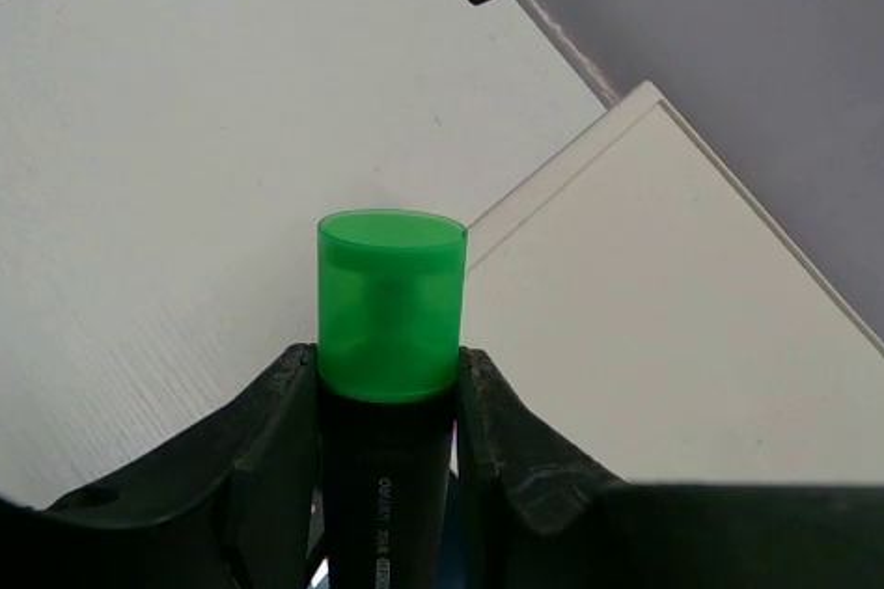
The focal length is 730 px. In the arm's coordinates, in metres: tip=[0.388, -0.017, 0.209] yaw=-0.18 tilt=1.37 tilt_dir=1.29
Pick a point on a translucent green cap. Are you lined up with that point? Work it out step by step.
Translucent green cap: pixel (390, 304)
Where the gripper would land if lowered vertically: (388, 365)
Offset right in the picture ≈ -0.011 m
Offset up in the picture ≈ 0.002 m
Picture right, in the arm's axes = (cos(yaw), sin(yaw)) = (cos(-0.18), sin(-0.18)) = (0.984, -0.179)
Picture up, in the arm's axes = (-sin(yaw), cos(yaw)) = (0.179, 0.984)
Move = offset right × picture right + offset up × picture up = -0.011 × (0.984, -0.179) + 0.002 × (0.179, 0.984) = (-0.010, 0.004) m
New position = tip + move = (0.388, -0.017) + (-0.010, 0.004) = (0.378, -0.013) m
Distance to move = √((-0.010)² + 0.004²) = 0.011 m
Lined up (within 0.02 m)? 0.011 < 0.02, so yes
